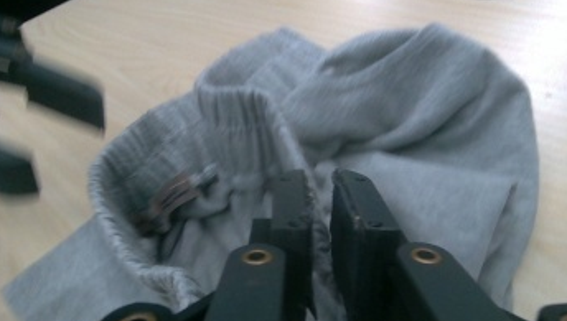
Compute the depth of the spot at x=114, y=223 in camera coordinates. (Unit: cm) 17.3 centimetres.
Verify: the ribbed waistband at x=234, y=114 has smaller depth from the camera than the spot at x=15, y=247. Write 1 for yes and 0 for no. 1
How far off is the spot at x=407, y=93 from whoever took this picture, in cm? 19.9 centimetres.
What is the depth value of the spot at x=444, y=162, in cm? 19.8 centimetres.
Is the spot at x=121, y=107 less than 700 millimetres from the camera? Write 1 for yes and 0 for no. 1
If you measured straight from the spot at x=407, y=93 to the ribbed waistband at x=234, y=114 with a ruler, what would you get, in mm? 96 millimetres.
